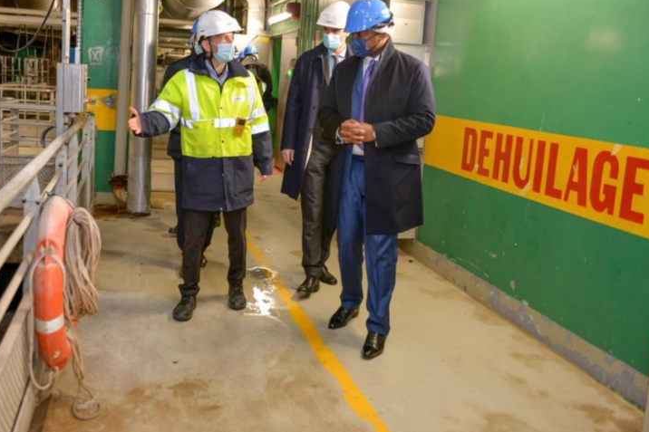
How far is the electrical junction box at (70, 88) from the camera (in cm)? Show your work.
Opposite edges: (72, 63), (71, 113)
Real size: about 33.2 cm
Apparent size = sqrt((72 - 71)^2 + (113 - 63)^2) = 50 px
Focal length: about 620 px
Distance from the camera = focal length * real size / apparent size = 620 * 33.2 / 50 = 411.7 cm
